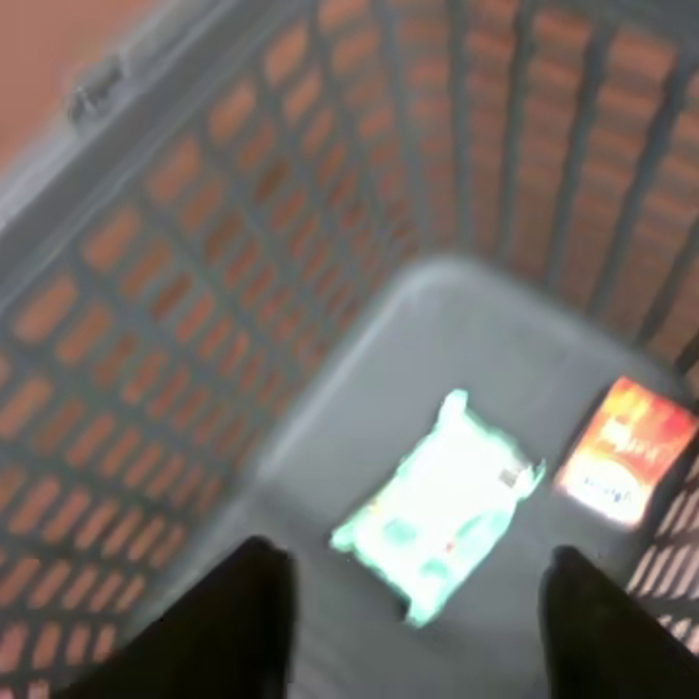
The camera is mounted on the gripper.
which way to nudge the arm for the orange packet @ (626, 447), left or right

right

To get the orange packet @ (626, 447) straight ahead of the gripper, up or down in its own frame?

down

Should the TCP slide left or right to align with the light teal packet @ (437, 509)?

right

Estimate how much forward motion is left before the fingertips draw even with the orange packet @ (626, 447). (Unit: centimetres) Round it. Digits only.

23

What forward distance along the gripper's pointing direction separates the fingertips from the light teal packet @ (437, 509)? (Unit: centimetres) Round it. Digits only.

23

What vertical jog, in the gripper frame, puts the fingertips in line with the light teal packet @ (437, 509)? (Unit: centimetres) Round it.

down 18

